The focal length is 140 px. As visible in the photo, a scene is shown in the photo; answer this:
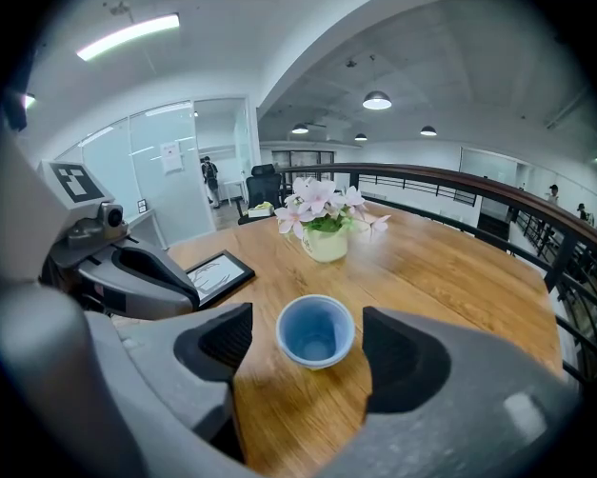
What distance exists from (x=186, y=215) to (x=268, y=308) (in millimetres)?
2837

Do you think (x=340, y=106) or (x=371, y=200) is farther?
(x=340, y=106)

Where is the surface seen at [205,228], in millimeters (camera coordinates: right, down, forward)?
(-1754, -199, 2461)

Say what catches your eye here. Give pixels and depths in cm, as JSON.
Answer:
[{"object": "blue cup", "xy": [315, 331], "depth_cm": 17.3}]

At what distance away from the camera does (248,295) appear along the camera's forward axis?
0.268m

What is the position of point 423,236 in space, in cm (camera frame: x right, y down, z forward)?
(42.3, -0.6, 39.6)

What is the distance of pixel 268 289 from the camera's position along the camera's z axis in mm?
279

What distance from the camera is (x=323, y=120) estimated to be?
424.0 cm

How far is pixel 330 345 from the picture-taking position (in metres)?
0.162

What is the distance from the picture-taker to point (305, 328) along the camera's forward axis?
167 millimetres

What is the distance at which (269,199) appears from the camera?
2003 mm

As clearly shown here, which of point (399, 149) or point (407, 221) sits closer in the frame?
point (407, 221)

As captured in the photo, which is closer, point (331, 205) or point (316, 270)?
point (331, 205)

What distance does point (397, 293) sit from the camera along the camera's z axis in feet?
0.763

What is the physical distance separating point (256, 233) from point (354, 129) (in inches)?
255.69

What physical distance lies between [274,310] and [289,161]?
6001mm

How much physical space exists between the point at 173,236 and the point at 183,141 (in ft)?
5.486

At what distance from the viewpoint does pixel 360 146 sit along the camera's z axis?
205.91 inches
